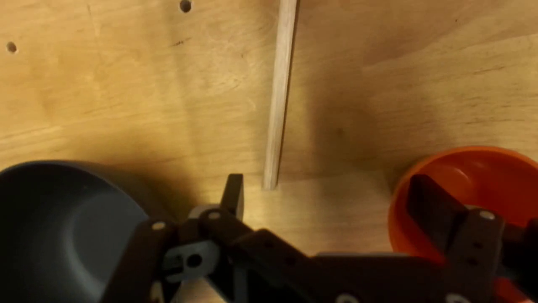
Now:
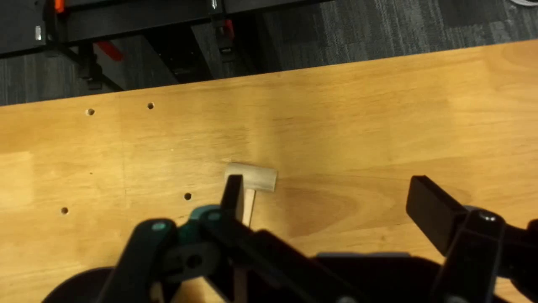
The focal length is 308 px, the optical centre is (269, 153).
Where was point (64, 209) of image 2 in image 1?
[11, 46]
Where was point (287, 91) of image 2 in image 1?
out of view
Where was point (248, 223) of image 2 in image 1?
[291, 41]
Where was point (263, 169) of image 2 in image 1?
out of view
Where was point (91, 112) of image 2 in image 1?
out of view
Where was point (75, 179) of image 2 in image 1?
out of view
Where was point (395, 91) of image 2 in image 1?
out of view
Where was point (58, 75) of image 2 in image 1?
out of view
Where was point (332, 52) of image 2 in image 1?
out of view
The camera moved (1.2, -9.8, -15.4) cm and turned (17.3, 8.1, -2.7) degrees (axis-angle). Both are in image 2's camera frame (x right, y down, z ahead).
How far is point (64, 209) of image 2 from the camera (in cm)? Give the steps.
Same point in image 1: (11, 46)
Lens distortion: small
Corrected for the turn = (11, 46) rotated by (-17.3, -8.1, 2.7) degrees = (-48, 122)
Shift in x = -48 - 64 = -112 px
Pixels from centre = -48 - 269 = -317 px
Depth = (focal length * move right - pixels from centre * move ahead) / shift = (308 * 1.2 - (-317) * (-15.4)) / (-112) = (369.6 - 4881.8) / (-112) = -4512.2 / (-112) = 40.3 cm
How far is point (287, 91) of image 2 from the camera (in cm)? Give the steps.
Same point in image 1: out of view, so can't triangulate
Depth by eye ≈ 41.3 cm
